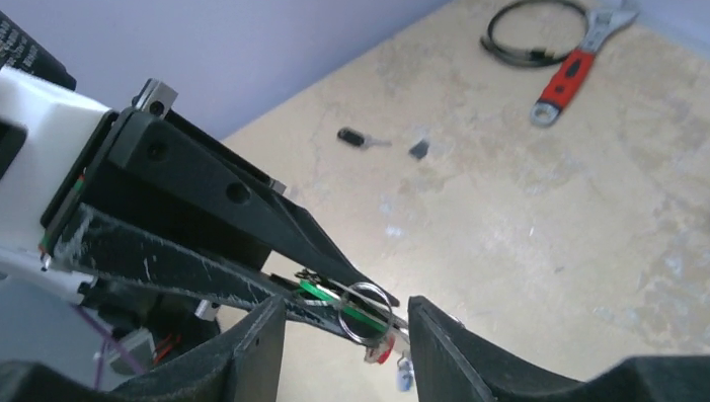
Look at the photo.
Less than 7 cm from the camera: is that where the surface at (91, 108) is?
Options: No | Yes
No
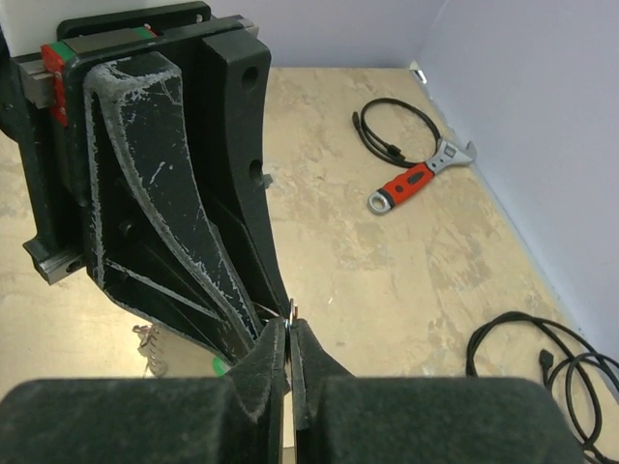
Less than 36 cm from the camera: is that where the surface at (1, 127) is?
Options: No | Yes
Yes
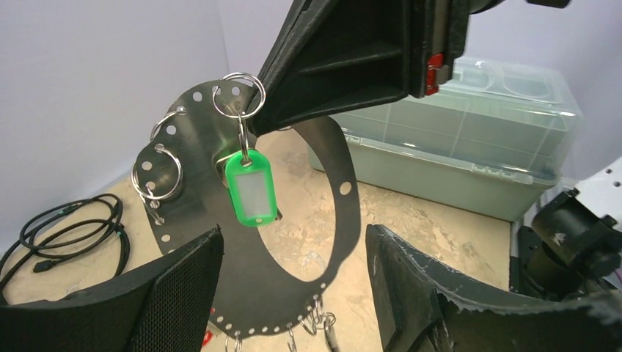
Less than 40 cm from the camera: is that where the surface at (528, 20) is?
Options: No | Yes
No
